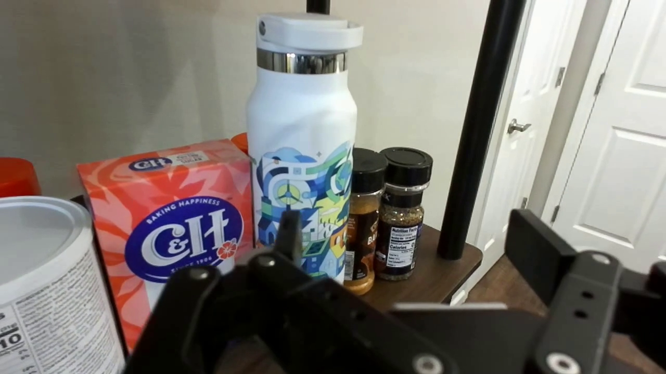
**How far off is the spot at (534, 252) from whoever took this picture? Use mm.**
139 mm.

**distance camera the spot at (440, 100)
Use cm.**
112 cm.

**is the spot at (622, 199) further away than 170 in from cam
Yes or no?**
No.

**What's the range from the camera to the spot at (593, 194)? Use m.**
2.17 m.

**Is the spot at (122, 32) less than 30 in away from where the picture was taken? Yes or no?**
Yes.

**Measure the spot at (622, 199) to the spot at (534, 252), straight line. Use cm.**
245 cm.

